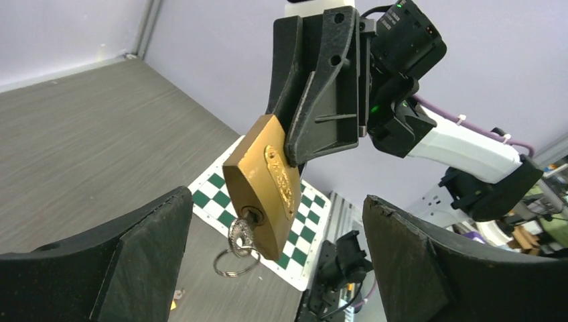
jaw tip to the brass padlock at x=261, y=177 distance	1.5 centimeters
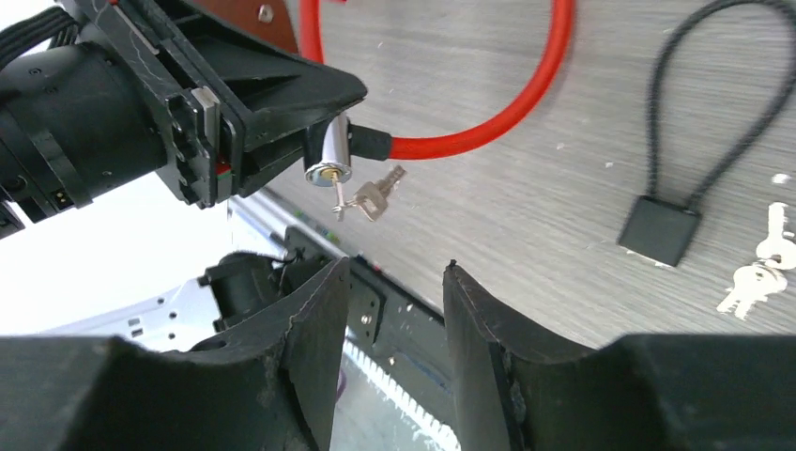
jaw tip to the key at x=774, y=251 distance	20.0 centimeters
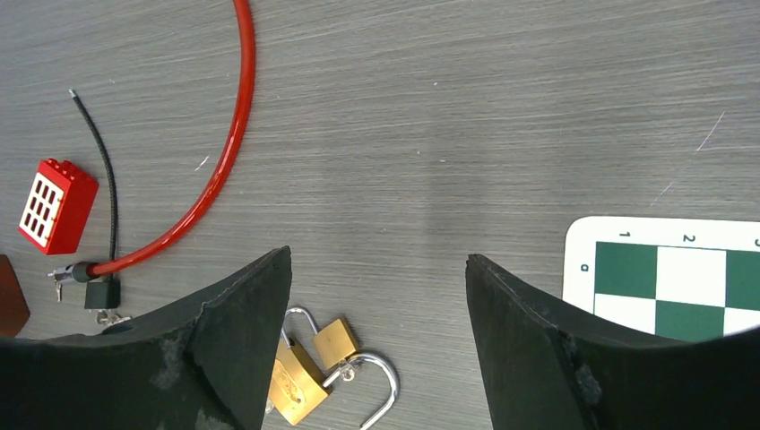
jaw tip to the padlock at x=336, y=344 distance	21.1 centimeters
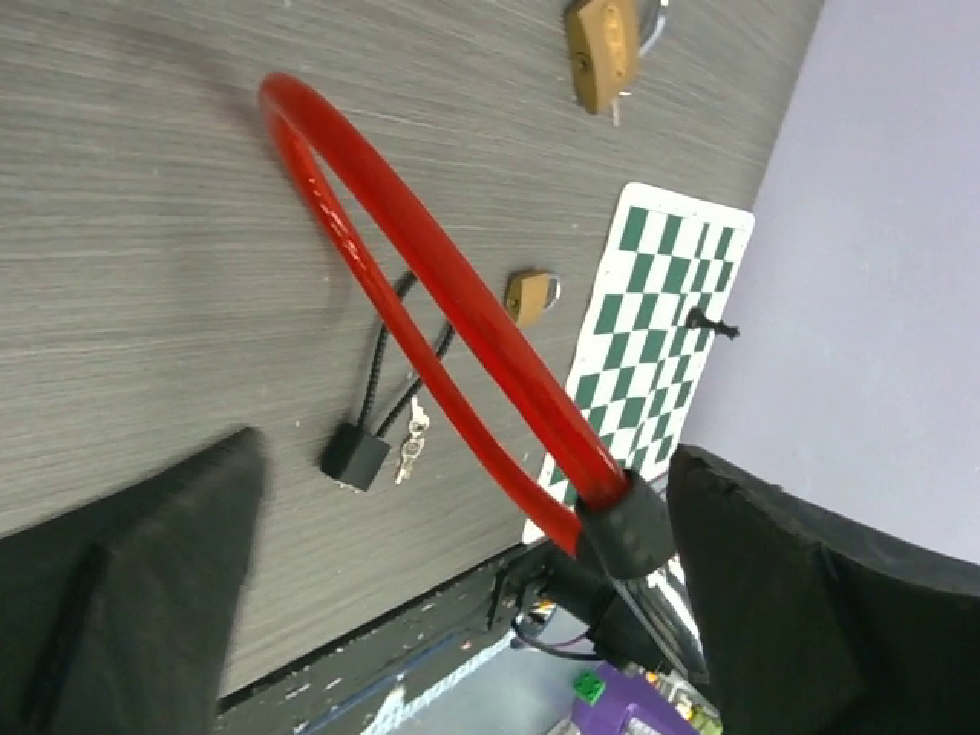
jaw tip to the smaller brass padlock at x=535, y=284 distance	31.4 centimeters
